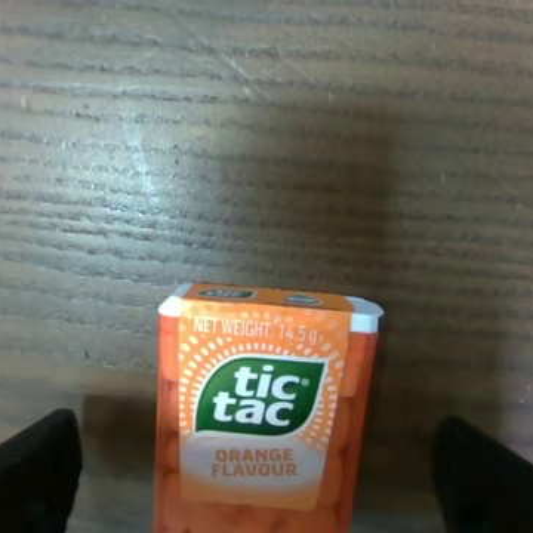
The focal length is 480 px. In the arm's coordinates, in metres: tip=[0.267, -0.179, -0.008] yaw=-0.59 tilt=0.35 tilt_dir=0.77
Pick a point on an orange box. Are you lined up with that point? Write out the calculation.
Orange box: pixel (265, 348)
Where the gripper would land: (248, 445)
Gap right in the image ~ 0.003 m
Gap up in the image ~ 0.024 m
Image right, in the arm's axes = (cos(yaw), sin(yaw)) = (cos(-0.59), sin(-0.59)) = (0.831, -0.556)
Image up, in the arm's axes = (-sin(yaw), cos(yaw)) = (0.556, 0.831)
Move = gap right * image right + gap up * image up = 0.003 * (0.831, -0.556) + 0.024 * (0.556, 0.831) = (0.016, 0.018) m
Goal = tip + move = (0.267, -0.179) + (0.016, 0.018) = (0.283, -0.161) m
Length of the move = sqrt(0.016**2 + 0.018**2) = 0.024 m
Lined up (within 0.02 m)? 0.024 >= 0.02, so no
